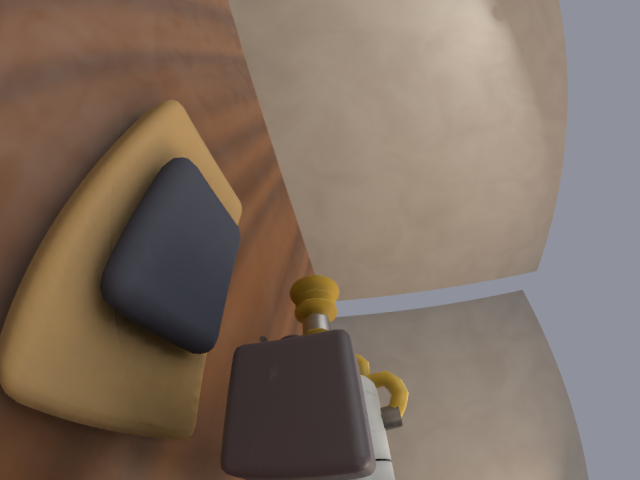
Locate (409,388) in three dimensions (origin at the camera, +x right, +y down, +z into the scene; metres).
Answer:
(0.803, 1.333, 2.056)

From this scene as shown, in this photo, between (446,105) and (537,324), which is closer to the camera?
(446,105)

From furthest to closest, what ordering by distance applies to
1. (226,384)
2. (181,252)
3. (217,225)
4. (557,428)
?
1. (557,428)
2. (226,384)
3. (217,225)
4. (181,252)

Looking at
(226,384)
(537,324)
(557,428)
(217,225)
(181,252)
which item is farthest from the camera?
(537,324)

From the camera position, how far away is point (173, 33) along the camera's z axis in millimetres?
115

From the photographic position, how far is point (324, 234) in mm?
2154

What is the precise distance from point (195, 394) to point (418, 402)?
2452 mm

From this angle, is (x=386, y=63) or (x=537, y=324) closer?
(x=386, y=63)

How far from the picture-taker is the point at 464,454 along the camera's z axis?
4.606 feet

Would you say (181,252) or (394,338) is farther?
(394,338)

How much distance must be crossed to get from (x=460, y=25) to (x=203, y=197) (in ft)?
6.220

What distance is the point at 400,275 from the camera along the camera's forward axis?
91.81 inches

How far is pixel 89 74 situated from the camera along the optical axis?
66 millimetres

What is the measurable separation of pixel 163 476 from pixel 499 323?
3.032 meters

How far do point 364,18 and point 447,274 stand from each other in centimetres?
216.4

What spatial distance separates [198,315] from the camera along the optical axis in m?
0.077

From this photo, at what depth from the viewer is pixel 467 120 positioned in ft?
4.858

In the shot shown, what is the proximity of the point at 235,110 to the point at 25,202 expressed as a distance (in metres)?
0.181

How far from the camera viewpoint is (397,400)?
76mm

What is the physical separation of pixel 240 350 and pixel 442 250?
2320 mm

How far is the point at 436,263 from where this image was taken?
87.03 inches

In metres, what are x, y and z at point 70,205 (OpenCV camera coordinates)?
(-0.073, -0.010, 0.054)

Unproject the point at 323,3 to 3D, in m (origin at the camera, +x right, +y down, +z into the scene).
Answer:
(0.021, -1.412, 1.158)
